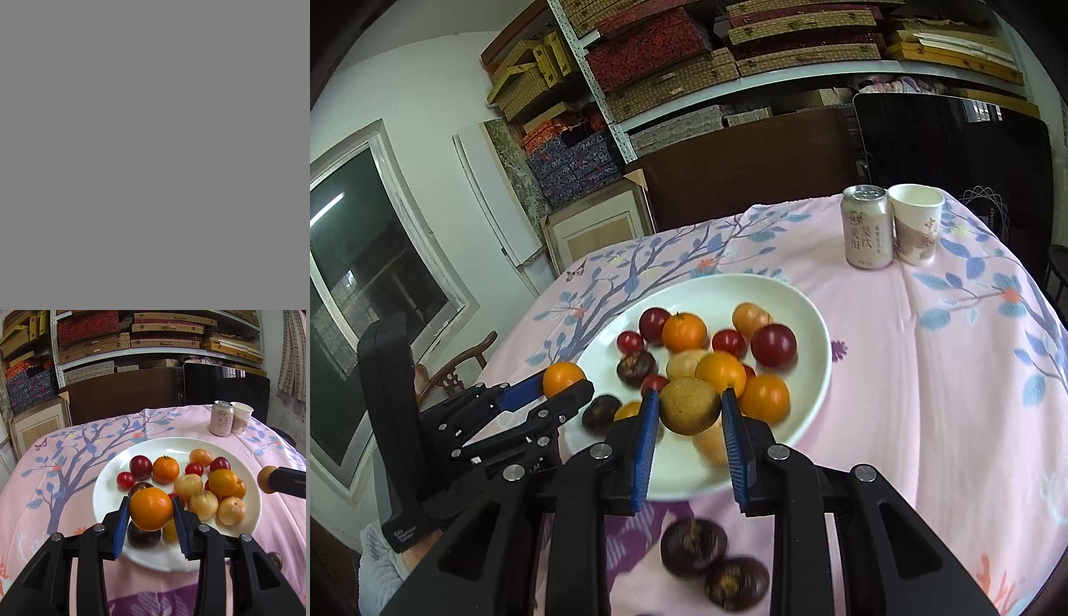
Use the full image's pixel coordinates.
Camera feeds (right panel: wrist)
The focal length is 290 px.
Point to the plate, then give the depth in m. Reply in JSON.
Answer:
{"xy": [803, 379], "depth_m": 0.217}

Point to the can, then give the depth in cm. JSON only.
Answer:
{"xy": [867, 228], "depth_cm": 26.8}

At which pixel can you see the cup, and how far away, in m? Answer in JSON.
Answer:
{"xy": [917, 222], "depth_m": 0.233}

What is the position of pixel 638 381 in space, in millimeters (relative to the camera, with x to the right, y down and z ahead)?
(-50, 55, 277)

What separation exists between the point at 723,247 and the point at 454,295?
132.2cm

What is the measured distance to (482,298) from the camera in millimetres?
1130

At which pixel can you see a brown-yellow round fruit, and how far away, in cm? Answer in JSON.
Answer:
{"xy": [690, 405], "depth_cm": 11.6}

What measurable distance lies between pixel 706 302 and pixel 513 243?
1369 millimetres

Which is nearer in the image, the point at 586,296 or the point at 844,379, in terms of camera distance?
the point at 844,379

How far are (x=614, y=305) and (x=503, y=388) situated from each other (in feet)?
0.889

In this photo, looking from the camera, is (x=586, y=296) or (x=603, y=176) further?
(x=603, y=176)

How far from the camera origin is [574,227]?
4.245 feet

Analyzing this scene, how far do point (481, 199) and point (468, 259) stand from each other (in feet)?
1.004

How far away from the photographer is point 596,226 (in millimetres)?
1248

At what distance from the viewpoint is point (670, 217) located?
116.2 cm

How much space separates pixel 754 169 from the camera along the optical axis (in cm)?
95.0

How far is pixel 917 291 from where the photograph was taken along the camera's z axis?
0.240 metres

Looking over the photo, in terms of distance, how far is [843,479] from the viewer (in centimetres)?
6.7

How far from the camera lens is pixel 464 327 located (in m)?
1.046

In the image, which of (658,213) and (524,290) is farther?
(524,290)

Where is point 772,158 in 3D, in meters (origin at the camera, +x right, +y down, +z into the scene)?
(0.297, -0.594, 0.901)
